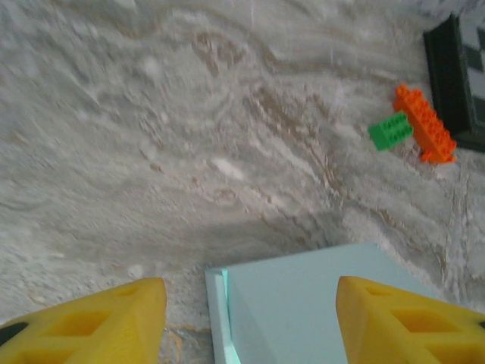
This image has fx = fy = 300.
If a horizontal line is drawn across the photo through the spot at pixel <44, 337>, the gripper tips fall above it.
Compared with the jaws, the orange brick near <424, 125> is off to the right.
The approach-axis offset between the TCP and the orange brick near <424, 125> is 11.8 in.
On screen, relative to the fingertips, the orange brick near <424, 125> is higher.
